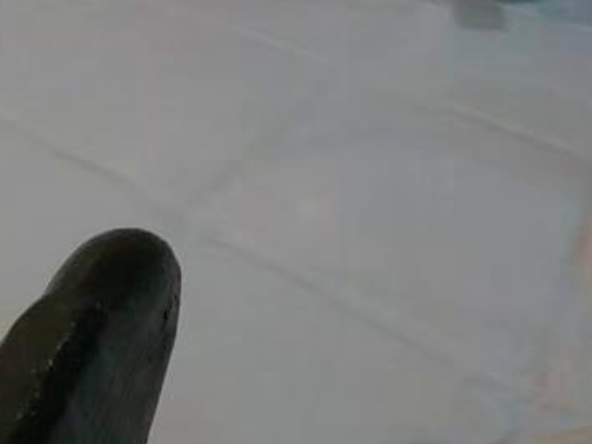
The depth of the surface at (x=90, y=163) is 24.1 centimeters.
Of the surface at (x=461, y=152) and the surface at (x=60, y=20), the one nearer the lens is the surface at (x=461, y=152).
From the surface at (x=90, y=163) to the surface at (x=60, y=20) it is 13.1 centimeters.
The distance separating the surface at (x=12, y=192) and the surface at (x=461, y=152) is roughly 15.7 centimeters.
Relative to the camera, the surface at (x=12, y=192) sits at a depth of 23.0 centimeters.
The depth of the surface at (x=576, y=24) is 32.7 centimeters.
